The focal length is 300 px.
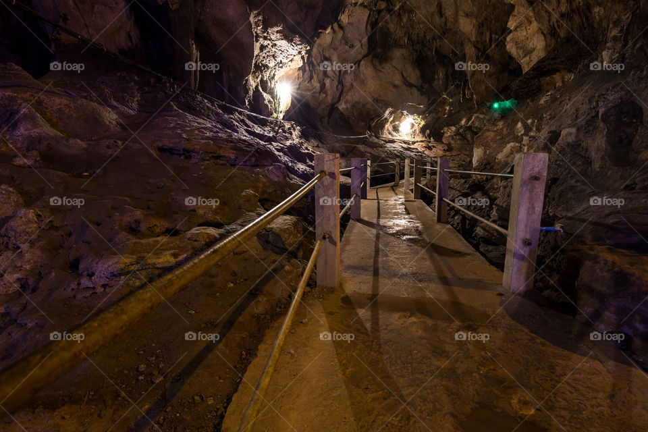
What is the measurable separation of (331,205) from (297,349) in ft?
3.59

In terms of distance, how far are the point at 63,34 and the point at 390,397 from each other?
995 cm

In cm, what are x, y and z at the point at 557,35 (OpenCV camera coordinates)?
(787, -607, 1005)

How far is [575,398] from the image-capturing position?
1502 millimetres

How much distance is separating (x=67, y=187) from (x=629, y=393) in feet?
17.6

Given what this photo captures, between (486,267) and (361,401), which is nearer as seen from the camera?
(361,401)

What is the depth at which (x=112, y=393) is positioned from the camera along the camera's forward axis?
5.70 ft

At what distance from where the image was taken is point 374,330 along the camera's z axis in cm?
210

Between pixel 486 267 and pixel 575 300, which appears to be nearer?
pixel 575 300

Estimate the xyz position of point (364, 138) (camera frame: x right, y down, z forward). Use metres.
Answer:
(2.65, -5.02, 19.41)

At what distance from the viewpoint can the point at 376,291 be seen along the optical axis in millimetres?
2709

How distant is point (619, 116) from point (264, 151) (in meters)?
8.68

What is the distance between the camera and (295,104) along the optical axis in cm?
1861

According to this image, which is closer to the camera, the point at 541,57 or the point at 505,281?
the point at 505,281

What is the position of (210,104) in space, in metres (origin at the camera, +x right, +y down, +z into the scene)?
(-3.35, -3.27, 8.80)

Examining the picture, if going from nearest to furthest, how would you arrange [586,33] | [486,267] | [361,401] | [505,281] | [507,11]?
[361,401], [505,281], [486,267], [586,33], [507,11]

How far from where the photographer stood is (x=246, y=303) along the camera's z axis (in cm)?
253

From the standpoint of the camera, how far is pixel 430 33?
16.2m

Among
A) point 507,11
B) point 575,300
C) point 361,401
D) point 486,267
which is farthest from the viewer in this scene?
point 507,11

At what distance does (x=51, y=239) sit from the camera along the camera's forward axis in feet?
9.87

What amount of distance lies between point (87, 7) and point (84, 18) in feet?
0.94

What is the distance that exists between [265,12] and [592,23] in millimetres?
10755

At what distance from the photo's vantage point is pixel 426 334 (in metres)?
2.05
